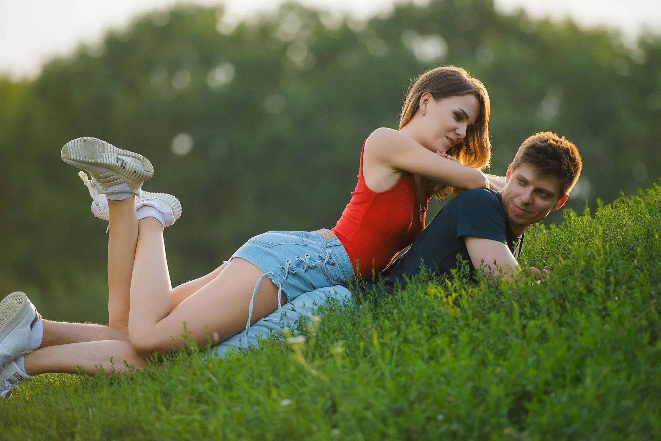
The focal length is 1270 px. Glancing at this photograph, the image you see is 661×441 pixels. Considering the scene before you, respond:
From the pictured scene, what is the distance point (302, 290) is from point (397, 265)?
2.49ft

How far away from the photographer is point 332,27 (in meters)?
66.5

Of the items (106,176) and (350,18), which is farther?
(350,18)

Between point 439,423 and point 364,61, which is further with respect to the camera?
point 364,61

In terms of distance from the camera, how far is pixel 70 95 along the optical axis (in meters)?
59.6

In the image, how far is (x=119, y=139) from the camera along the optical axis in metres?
59.9

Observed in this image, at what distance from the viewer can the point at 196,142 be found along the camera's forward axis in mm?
61002

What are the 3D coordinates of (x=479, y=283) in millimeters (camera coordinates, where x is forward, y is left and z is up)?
(8121, -953, -404)

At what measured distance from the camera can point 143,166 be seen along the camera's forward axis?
968 centimetres

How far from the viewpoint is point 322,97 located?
5974 centimetres

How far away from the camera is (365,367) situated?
6208 millimetres

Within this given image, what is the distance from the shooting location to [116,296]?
9.85m

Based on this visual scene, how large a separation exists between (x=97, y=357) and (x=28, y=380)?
1.71ft

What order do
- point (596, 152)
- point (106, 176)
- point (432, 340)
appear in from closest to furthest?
point (432, 340), point (106, 176), point (596, 152)

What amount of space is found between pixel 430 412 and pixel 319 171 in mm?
51789

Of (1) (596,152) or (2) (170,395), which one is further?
(1) (596,152)

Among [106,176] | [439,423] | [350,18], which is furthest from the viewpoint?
[350,18]

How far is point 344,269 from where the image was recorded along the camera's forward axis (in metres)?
9.52

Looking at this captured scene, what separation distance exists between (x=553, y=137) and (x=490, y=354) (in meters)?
3.83

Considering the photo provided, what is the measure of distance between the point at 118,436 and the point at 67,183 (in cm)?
5432

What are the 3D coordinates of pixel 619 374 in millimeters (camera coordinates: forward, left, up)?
(5638, -1287, -685)

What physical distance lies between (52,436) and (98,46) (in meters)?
56.0

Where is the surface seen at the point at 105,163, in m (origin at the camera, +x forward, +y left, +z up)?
(9.24, 1.63, 0.41)
